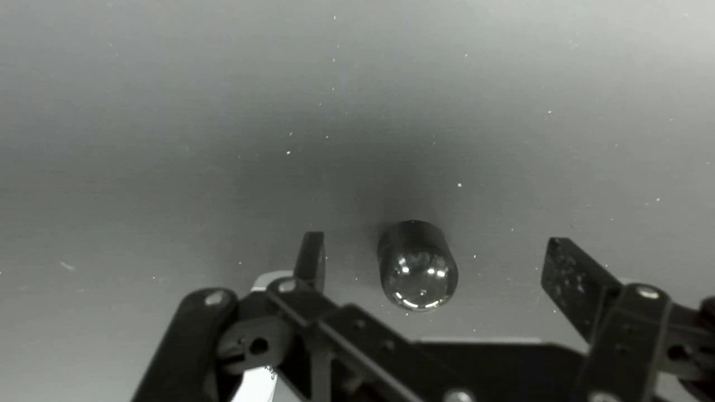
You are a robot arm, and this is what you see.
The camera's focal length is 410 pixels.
Q: in camera coordinates (x right, y up, z backward), what is the position of the bottle? use inches.
A: (-2.7, -4.9, -10.9)
Q: Give three numbers, x, y, z, in inches: the position of the lid relative to the camera, with axes x right, y up, z backward.
A: (1.5, -1.6, -10.3)
